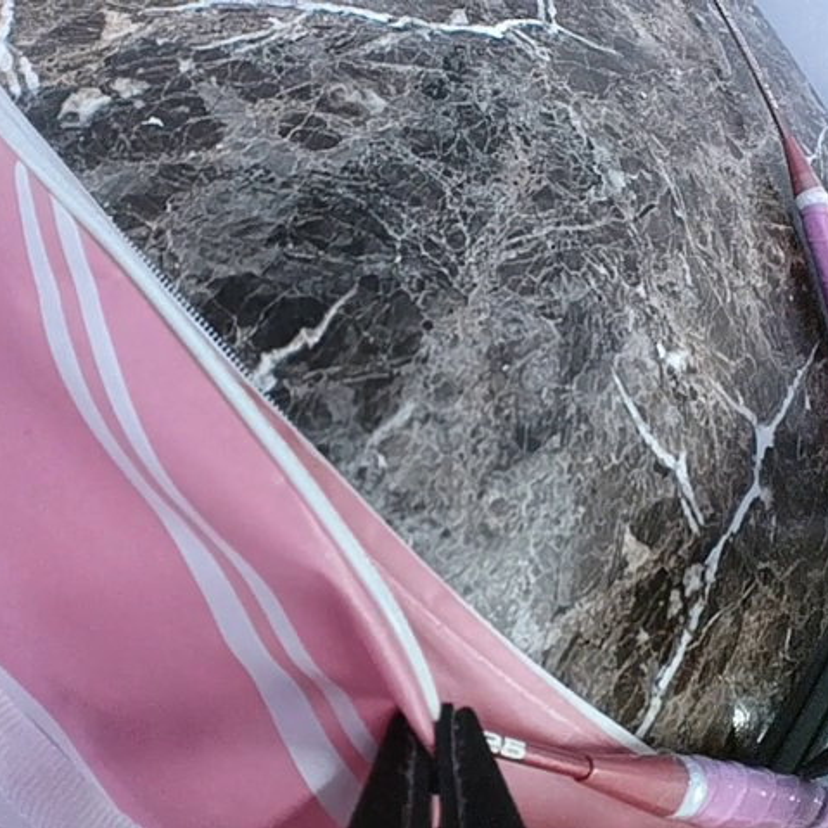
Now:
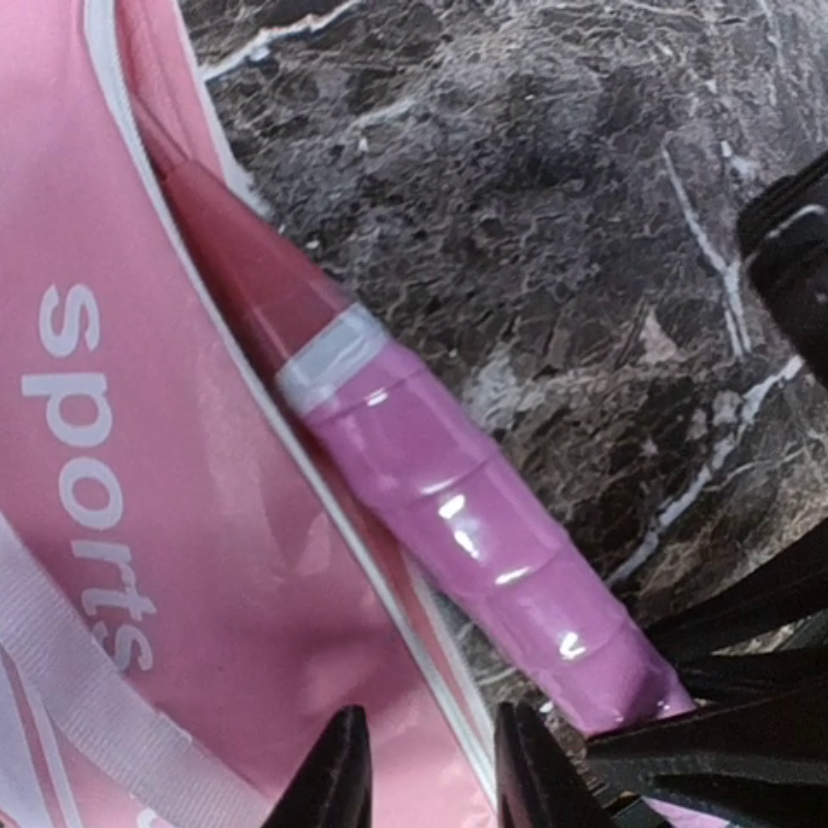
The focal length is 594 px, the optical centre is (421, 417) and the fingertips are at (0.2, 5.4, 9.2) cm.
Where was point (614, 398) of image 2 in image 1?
[611, 610]
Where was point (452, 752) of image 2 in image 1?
out of view
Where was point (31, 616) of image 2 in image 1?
out of view
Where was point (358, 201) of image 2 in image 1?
[390, 517]
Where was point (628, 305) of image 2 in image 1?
[609, 530]
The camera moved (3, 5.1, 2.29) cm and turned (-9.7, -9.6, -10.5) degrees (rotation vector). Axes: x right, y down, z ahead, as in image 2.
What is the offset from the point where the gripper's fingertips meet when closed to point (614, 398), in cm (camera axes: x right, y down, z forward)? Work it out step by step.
Same point in image 1: (611, 610)
Lens distortion: too large to triangulate
Estimated depth ≈ 15.4 cm
Right of the camera ≈ 5.2 cm
Down from the camera ≈ -0.5 cm
Offset = (right, down, depth) − fingertips = (5.2, -0.5, 15.4) − (0.2, 5.4, 9.2) = (5.0, -5.9, 6.2) cm
Between the fingers? no
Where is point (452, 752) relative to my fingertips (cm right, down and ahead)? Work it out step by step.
Same point in image 1: out of view, so can't triangulate
Estimated depth ≈ 12.0 cm
Right of the camera ≈ 0.7 cm
Down from the camera ≈ 7.6 cm
Offset = (right, down, depth) − fingertips = (0.7, 7.6, 12.0) − (0.2, 5.4, 9.2) = (0.5, 2.2, 2.8) cm
Between the fingers? no
